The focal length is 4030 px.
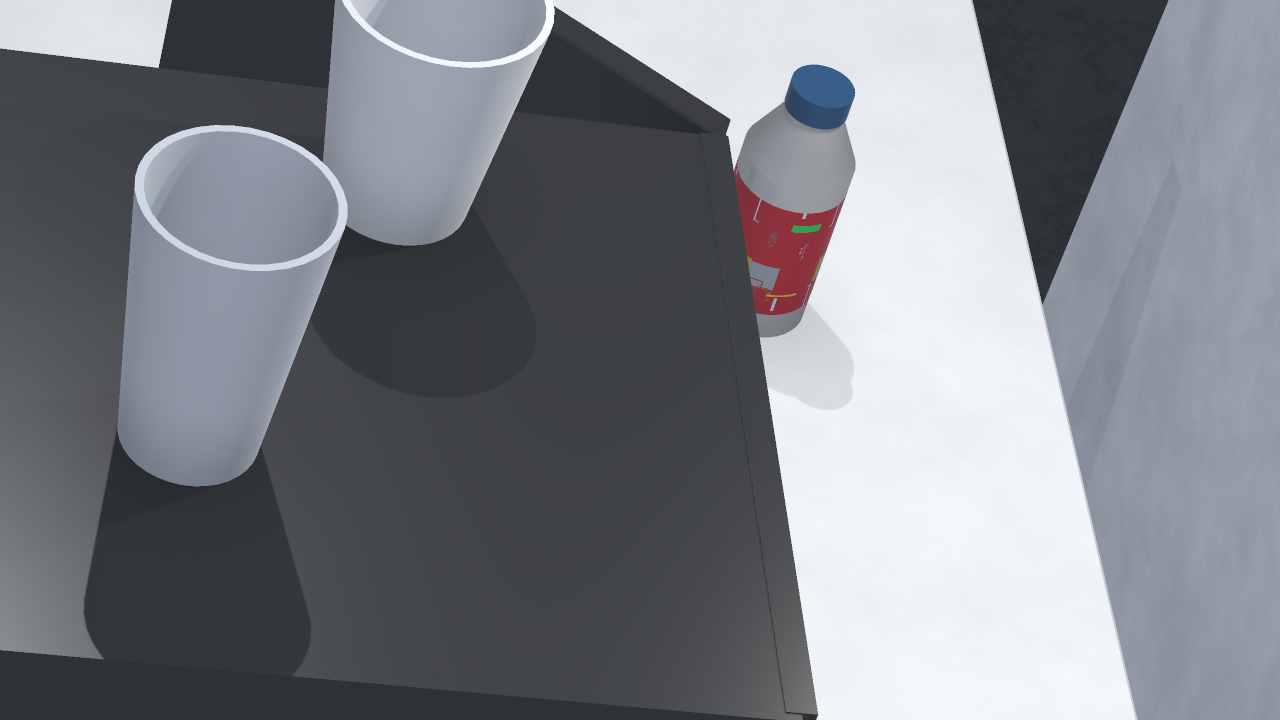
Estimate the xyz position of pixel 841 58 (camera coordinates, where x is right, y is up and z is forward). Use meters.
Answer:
(0.104, 0.155, 2.075)

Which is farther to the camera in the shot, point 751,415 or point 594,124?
point 594,124

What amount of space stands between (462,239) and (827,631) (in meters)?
0.36

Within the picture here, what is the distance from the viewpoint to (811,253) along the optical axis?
187.5cm

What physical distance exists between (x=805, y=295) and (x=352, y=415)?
1.714 ft

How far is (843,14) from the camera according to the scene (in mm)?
2102

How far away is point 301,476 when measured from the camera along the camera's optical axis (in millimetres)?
1384

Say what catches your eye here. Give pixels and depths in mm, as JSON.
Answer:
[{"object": "cup", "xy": [215, 311], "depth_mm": 1302}]

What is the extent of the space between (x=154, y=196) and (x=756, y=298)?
0.60 meters

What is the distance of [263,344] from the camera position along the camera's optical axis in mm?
1319

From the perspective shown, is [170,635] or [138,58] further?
[138,58]

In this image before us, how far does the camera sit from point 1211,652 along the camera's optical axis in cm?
213.2

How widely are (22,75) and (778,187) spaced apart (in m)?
0.45

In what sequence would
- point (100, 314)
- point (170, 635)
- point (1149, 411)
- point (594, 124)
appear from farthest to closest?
point (1149, 411) > point (594, 124) > point (100, 314) > point (170, 635)

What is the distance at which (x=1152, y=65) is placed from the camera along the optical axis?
2319 mm

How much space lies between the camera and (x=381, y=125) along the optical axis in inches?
56.56

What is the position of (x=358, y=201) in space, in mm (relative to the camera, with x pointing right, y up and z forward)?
(-103, 58, 1470)

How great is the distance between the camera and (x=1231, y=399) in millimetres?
2143
